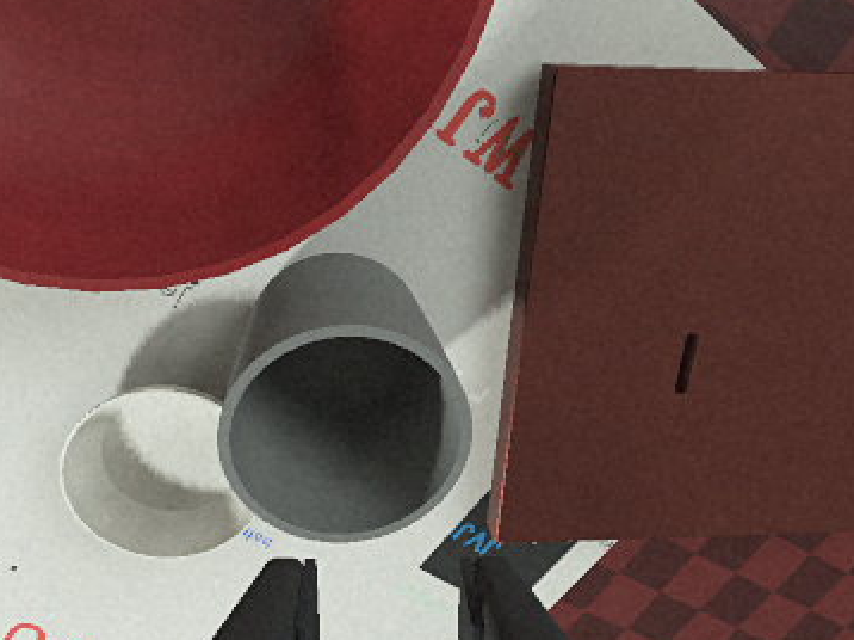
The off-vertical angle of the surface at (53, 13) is 90 degrees.
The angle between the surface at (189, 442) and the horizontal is 0 degrees.
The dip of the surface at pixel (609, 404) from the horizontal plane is 0 degrees.
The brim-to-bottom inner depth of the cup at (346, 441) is 6 cm.
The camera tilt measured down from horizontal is 64 degrees.
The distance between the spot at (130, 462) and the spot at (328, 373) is 7 cm.
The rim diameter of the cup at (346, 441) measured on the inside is 6 cm.
